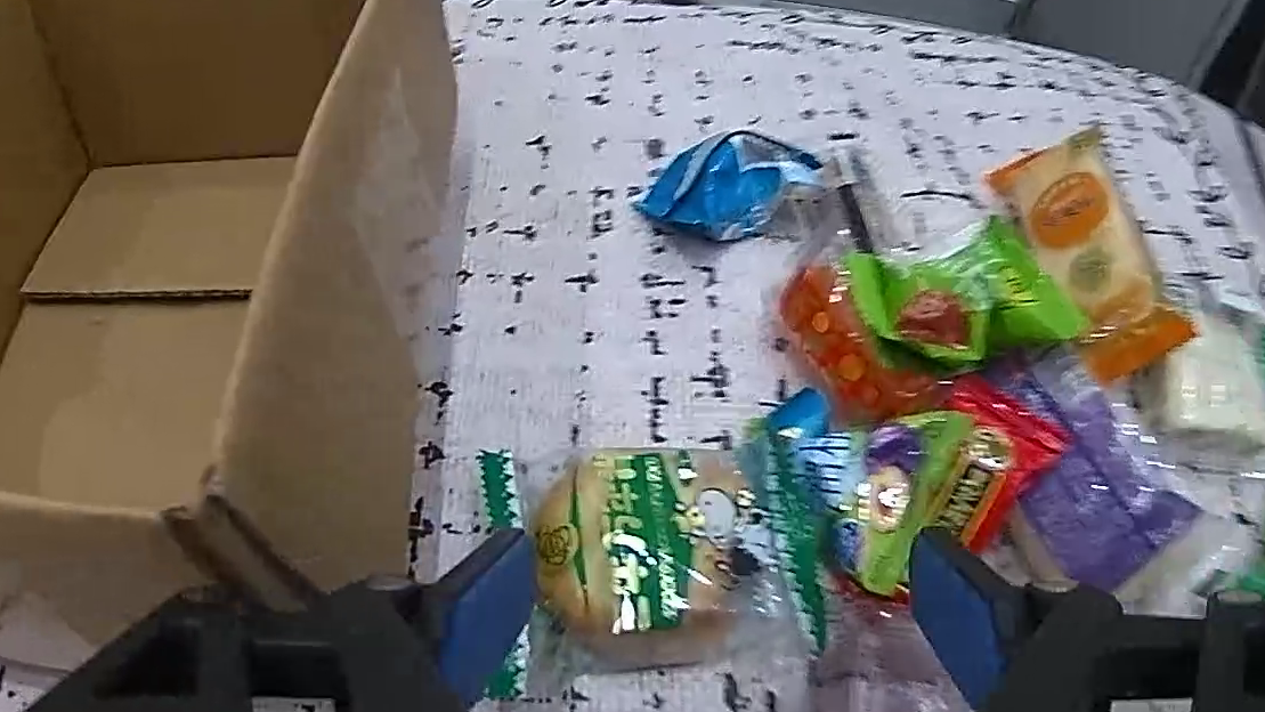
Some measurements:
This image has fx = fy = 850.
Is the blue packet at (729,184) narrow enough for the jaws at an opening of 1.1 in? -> No
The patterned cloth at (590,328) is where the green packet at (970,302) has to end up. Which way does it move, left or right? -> Left
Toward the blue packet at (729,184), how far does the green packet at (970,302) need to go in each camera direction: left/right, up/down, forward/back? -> Left by 2.4 in, up by 1.6 in and forward by 2.1 in
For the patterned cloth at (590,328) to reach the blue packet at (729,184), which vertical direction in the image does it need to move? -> Up
